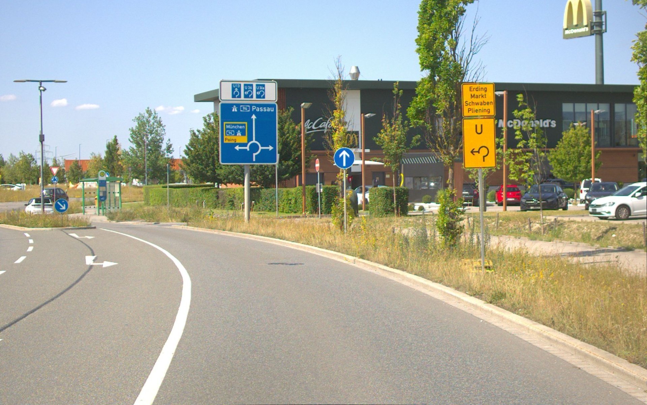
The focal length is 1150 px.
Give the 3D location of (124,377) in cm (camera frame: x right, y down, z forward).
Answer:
(-159, 144, 937)

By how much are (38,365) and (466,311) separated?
21.0 feet

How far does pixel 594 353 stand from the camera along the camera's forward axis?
10333 mm

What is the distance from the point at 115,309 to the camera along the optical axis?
48.5 ft

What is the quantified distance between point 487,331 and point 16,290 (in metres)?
8.56

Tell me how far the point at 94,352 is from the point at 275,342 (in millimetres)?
1866

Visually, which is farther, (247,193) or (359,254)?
(247,193)

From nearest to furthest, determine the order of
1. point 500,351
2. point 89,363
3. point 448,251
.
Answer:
point 89,363 < point 500,351 < point 448,251

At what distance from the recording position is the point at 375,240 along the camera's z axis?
28413 mm

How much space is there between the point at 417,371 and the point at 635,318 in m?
3.34

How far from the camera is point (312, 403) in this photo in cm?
828

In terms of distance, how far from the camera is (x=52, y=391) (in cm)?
887

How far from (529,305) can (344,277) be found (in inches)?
275

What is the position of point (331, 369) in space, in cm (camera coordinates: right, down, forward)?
(9, 146, 995)

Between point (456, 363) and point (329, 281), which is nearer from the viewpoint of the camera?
point (456, 363)

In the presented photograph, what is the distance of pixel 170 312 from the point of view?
14.5m

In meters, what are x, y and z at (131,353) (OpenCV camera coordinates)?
(-1.77, 1.44, 10.80)

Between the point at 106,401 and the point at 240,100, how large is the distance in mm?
40769

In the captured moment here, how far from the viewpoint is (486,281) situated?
1679 centimetres

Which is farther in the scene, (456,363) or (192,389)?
(456,363)

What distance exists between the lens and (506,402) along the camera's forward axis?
842 centimetres

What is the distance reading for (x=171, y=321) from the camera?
13607 millimetres

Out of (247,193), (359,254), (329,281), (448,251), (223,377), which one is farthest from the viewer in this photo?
(247,193)
